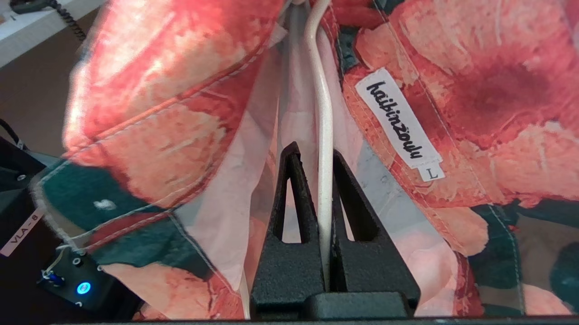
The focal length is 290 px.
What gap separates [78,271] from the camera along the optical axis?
0.386 m
